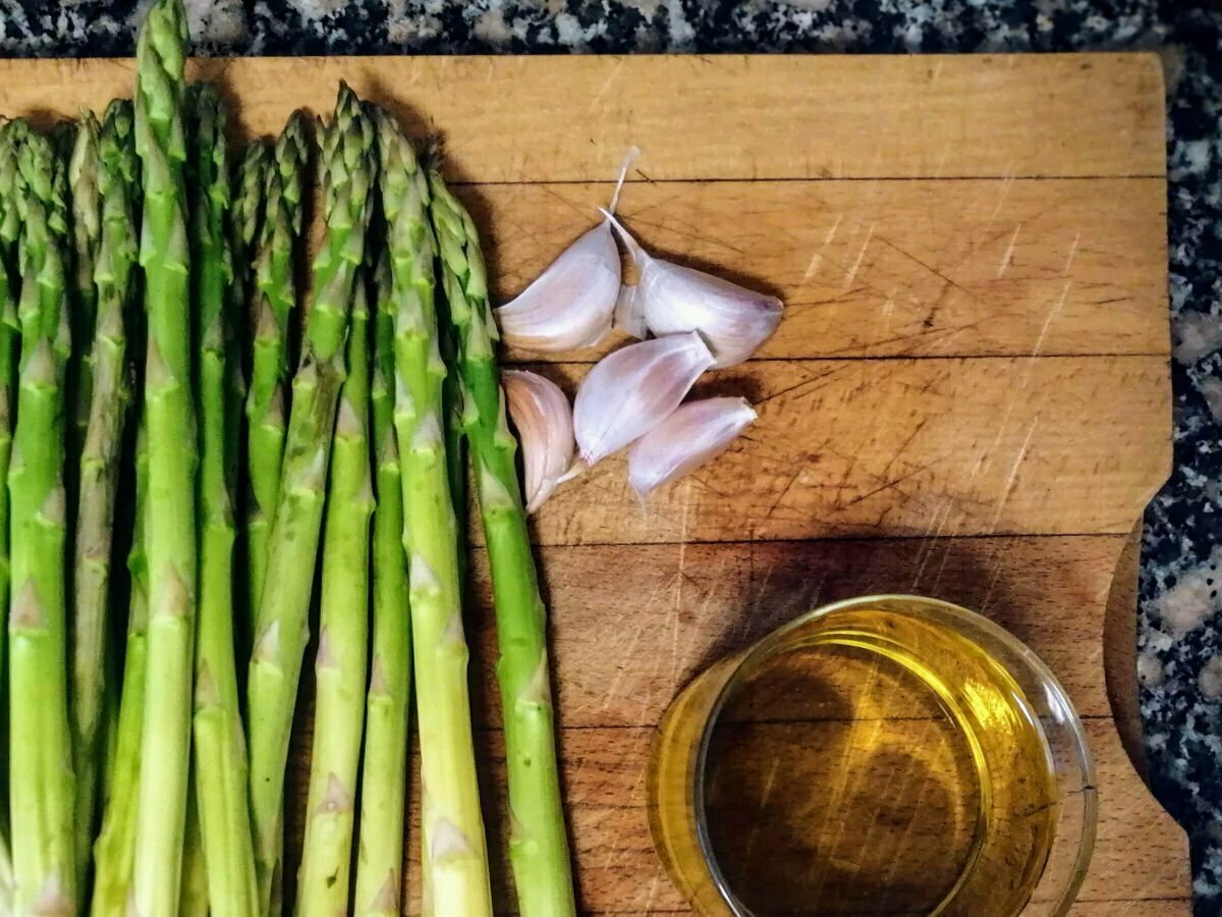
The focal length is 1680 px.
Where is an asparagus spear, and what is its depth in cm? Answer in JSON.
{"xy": [103, 461], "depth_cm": 32.1}
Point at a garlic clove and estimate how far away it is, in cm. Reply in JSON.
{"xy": [701, 305], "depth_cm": 34.4}
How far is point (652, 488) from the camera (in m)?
0.346
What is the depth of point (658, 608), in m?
0.347
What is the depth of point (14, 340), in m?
0.329
